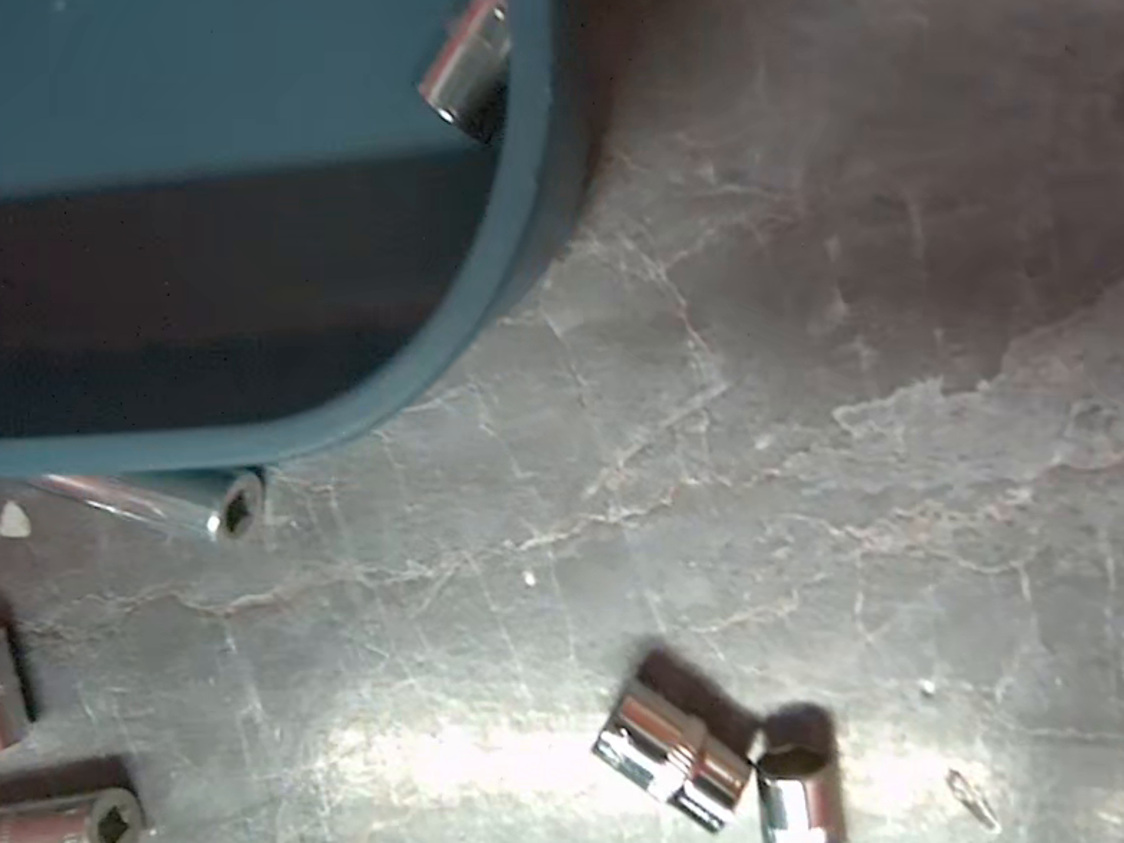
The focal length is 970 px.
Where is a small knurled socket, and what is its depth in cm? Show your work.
Position in the image: (661, 747)
Edge pixels: (611, 716), (739, 799)
Size in the image = √((739 - 611)² + (799 - 716)²) = 153 px
Physical size ≈ 2.9 cm
Distance from the camera = focal length × physical size / size in the image = 970 × 2.9 / 153 = 18.4 cm
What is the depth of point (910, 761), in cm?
19.2
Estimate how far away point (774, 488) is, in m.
0.189
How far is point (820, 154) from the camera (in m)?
0.177
